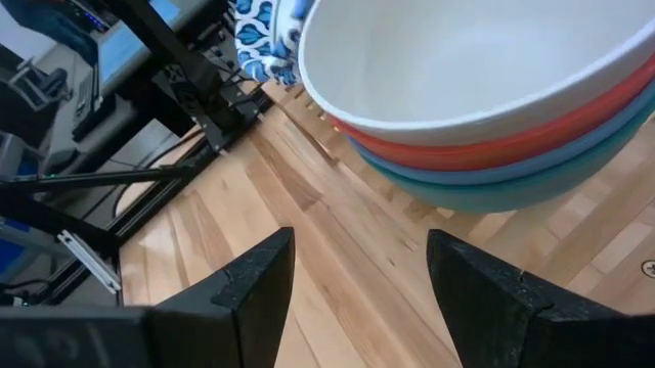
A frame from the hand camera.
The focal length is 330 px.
### What depth would a depth sensor at the camera report for the red bowl near [532, 143]? Measure in meters.
about 0.116 m

### Estimate depth: the green bowl near [491, 194]. Measure in meters.
about 0.142 m

### How far away does the blue bowl near [512, 168] sit from the point where this was shot? Measure in meters.
about 0.125 m

